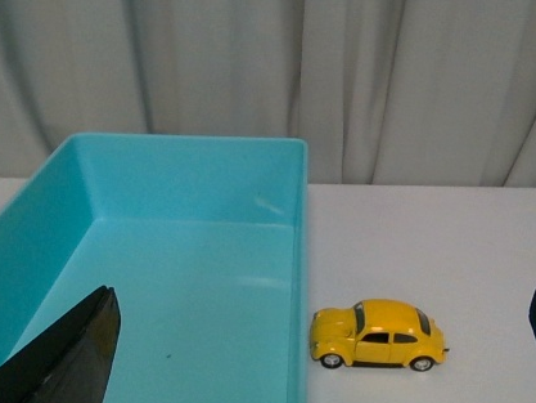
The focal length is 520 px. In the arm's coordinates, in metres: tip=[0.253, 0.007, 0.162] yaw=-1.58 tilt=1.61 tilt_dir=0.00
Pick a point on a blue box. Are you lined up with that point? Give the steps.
Blue box: pixel (183, 139)
Going straight down, the gripper lands: below the picture
Error right in the picture ~ -0.094 m
Error up in the picture ~ 0.393 m
Picture right, in the arm's axes = (cos(yaw), sin(yaw)) = (cos(-1.58), sin(-1.58)) = (-0.009, -1.000)
Picture up, in the arm's axes = (-sin(yaw), cos(yaw)) = (1.000, -0.009)
Move = error right * picture right + error up * picture up = -0.094 * (-0.009, -1.000) + 0.393 * (1.000, -0.009) = (0.394, 0.090) m
New position = tip + move = (0.253, 0.007) + (0.394, 0.090) = (0.647, 0.097) m
Distance to move = sqrt(0.394**2 + 0.090**2) = 0.404 m
Lined up (within 0.02 m)? 0.404 >= 0.02, so no
